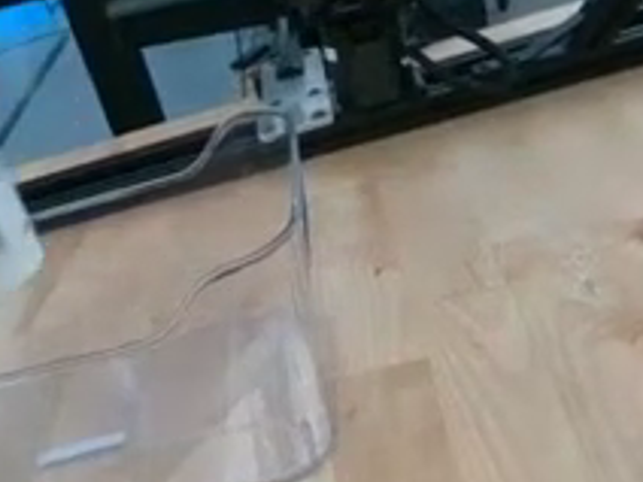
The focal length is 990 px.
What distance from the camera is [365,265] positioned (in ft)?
1.801

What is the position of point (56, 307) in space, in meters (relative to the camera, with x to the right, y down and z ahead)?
(-0.166, 0.041, 0.598)

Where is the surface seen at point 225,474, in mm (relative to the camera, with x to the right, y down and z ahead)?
(-40, 96, 398)

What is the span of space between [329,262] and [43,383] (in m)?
0.227

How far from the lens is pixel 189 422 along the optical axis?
386 millimetres

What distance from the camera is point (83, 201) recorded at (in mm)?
714

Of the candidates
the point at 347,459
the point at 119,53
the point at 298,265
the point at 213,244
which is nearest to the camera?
the point at 298,265

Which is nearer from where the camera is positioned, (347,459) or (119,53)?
(347,459)

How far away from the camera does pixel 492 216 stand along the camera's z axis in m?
0.563

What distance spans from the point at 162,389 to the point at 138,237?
0.293 meters

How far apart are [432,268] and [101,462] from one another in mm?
214

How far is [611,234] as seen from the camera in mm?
514

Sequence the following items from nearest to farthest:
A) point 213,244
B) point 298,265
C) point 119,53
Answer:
point 298,265
point 213,244
point 119,53

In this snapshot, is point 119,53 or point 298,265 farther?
point 119,53

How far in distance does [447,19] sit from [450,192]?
17.9 cm

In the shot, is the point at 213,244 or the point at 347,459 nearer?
the point at 347,459

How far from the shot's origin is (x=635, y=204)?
533 millimetres

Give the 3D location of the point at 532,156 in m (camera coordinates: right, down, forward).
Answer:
(0.122, -0.048, 0.619)

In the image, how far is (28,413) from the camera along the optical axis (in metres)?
0.376

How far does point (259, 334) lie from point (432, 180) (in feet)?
0.900

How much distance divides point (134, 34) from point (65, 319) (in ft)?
1.942

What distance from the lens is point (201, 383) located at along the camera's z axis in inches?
14.94

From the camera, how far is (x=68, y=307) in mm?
594
